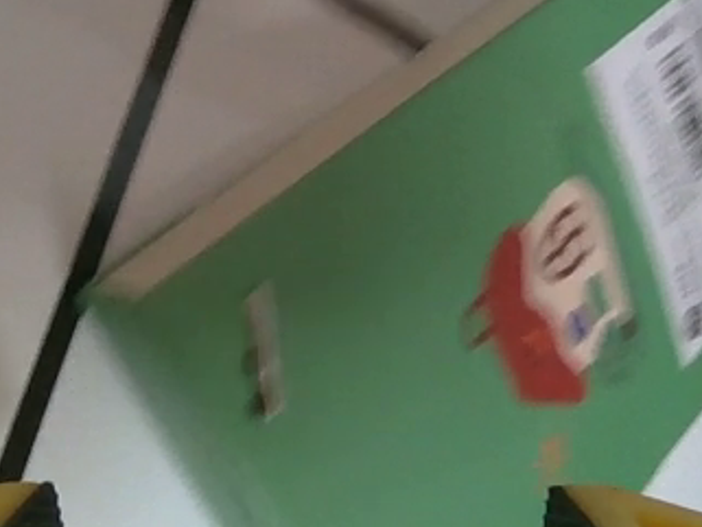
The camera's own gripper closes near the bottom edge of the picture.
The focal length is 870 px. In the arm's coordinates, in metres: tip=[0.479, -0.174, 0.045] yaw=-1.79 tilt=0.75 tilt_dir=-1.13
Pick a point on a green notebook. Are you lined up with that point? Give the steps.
Green notebook: at (480, 294)
Going straight down, the gripper lands at: (224, 483)
Gap right in the image: about 0.044 m
Gap up in the image: about 0.020 m
Image right, in the arm's axes = (cos(yaw), sin(yaw)) = (cos(-1.79), sin(-1.79)) = (-0.217, -0.976)
Image up, in the arm's axes = (-sin(yaw), cos(yaw)) = (0.976, -0.217)
Move = gap right * image right + gap up * image up = 0.044 * (-0.217, -0.976) + 0.020 * (0.976, -0.217) = (0.010, -0.047) m
Target = tip + move = (0.479, -0.174) + (0.010, -0.047) = (0.489, -0.221) m
Length of the move = sqrt(0.010^2 + (-0.047)^2) = 0.048 m
Lined up (within 0.02 m)? 0.048 >= 0.02, so no
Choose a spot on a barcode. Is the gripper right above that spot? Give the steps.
Barcode: at (674, 68)
Going straight down, the gripper lands at: (224, 483)
Gap right in the image: about 0.096 m
Gap up in the image: about 0.058 m
Image right, in the arm's axes = (cos(yaw), sin(yaw)) = (cos(-1.79), sin(-1.79)) = (-0.217, -0.976)
Image up, in the arm's axes = (-sin(yaw), cos(yaw)) = (0.976, -0.217)
Move = gap right * image right + gap up * image up = 0.096 * (-0.217, -0.976) + 0.058 * (0.976, -0.217) = (0.036, -0.106) m
Target = tip + move = (0.479, -0.174) + (0.036, -0.106) = (0.515, -0.280) m
Length of the move = sqrt(0.036^2 + (-0.106)^2) = 0.112 m
Lined up (within 0.02 m)? 0.112 >= 0.02, so no
